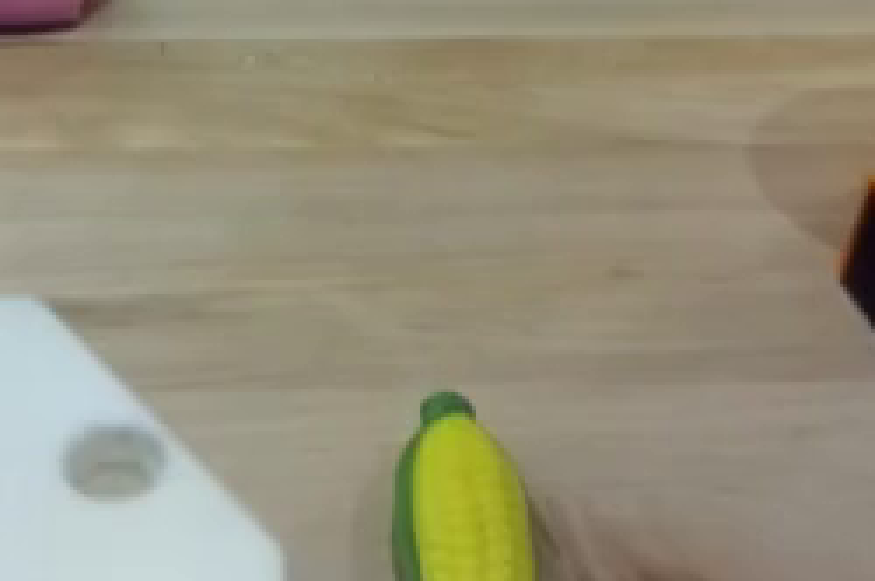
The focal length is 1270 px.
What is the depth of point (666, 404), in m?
0.404
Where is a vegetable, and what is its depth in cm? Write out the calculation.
Position in the image: (463, 498)
Edge pixels: (393, 493), (523, 493)
Apparent size = 523 - 393 = 130 px
Real size ≈ 3.4 cm
Distance = focal length * real size / apparent size = 1270 * 3.4 / 130 = 33.2 cm
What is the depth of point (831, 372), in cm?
41.6
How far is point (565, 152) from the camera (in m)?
0.522
